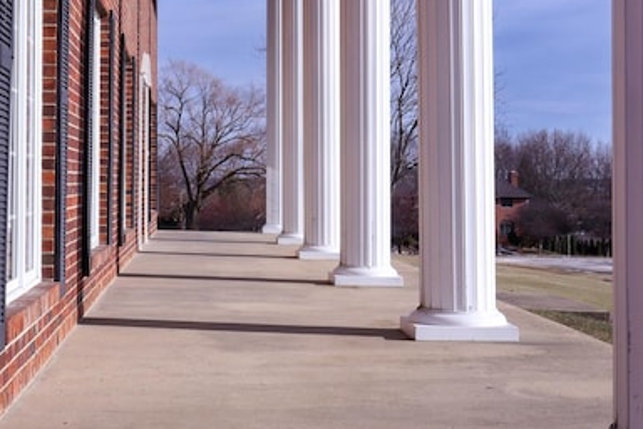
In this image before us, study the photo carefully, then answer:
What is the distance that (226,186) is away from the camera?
168 feet

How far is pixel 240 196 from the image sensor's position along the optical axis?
5133cm

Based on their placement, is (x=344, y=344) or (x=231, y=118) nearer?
(x=344, y=344)

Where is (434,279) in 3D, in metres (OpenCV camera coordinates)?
(0.89, 0.50, 8.12)

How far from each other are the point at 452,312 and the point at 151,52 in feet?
52.5

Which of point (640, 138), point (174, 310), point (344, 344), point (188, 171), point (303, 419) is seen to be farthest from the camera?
point (188, 171)

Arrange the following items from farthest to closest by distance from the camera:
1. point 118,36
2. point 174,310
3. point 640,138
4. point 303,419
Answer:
1. point 118,36
2. point 174,310
3. point 303,419
4. point 640,138

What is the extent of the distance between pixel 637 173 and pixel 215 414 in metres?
2.60

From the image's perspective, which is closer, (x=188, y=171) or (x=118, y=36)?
(x=118, y=36)

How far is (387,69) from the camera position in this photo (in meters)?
11.8

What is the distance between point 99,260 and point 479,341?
4.16m

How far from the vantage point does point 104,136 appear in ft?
38.5

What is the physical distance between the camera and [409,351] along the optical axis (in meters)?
7.60

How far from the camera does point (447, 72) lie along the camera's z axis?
7.94m

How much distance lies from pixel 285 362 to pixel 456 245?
67.2 inches

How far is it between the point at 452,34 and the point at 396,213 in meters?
46.7

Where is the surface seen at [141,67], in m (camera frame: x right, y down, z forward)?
(-3.12, -2.54, 17.63)

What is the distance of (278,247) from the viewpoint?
1988 centimetres

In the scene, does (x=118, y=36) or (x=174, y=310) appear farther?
(x=118, y=36)

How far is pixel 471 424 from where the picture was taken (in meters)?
5.37

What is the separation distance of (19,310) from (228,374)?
5.28 feet

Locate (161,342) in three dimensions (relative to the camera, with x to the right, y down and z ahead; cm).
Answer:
(-122, 98, 788)

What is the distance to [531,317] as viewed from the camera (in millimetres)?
9538
